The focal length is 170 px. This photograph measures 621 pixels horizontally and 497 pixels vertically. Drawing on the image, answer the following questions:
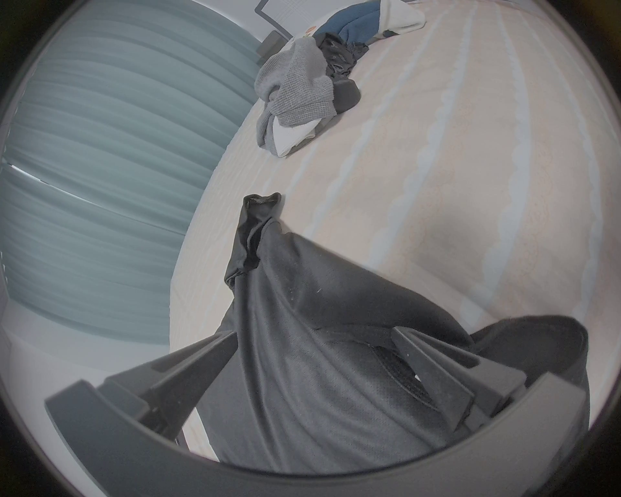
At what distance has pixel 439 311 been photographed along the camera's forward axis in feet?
0.261

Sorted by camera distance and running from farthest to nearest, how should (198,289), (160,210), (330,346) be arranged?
(160,210) → (198,289) → (330,346)

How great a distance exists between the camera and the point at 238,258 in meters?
0.205

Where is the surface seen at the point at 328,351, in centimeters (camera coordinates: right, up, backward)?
(1.4, -7.8, -11.5)

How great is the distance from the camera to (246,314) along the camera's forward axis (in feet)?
0.653

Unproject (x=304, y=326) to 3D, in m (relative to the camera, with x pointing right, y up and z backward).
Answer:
(-0.005, -0.068, -0.139)

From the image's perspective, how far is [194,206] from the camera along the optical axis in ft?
3.819

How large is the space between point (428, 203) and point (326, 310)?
0.369 feet

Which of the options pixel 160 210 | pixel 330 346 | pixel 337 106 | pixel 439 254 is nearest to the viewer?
pixel 439 254

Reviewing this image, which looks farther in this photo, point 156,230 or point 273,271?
point 156,230

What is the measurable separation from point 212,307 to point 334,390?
300 mm

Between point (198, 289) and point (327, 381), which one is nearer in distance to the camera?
point (327, 381)

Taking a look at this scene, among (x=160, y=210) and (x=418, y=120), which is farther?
(x=160, y=210)

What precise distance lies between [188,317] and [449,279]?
2.074ft

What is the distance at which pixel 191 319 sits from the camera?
0.401 metres

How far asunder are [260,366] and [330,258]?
14.7 cm

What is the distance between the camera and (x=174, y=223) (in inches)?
44.25

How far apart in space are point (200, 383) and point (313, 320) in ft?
0.309

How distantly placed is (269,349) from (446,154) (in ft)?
0.802

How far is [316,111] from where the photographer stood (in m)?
0.176

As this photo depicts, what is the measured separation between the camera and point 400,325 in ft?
0.296

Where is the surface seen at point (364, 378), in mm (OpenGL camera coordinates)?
(38, -89, -94)

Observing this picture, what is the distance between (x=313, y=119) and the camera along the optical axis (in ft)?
0.613
